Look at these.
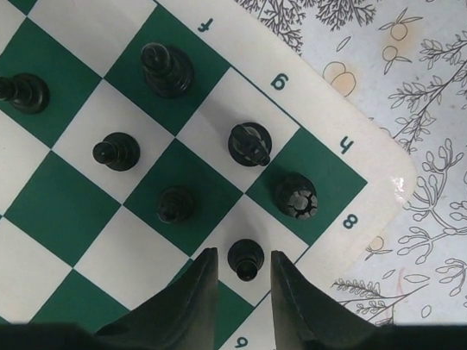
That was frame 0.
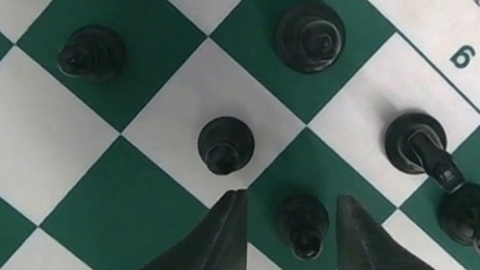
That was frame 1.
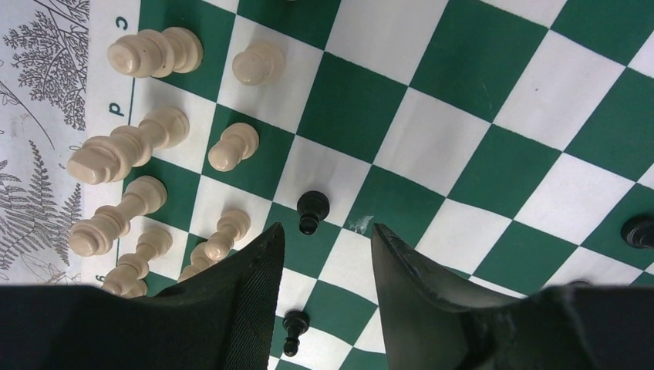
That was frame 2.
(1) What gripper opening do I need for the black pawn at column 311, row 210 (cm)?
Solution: 1.3 cm.
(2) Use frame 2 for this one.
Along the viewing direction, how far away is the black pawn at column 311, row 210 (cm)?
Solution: 15.5 cm.
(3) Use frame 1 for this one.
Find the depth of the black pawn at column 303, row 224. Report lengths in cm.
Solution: 16.6 cm.
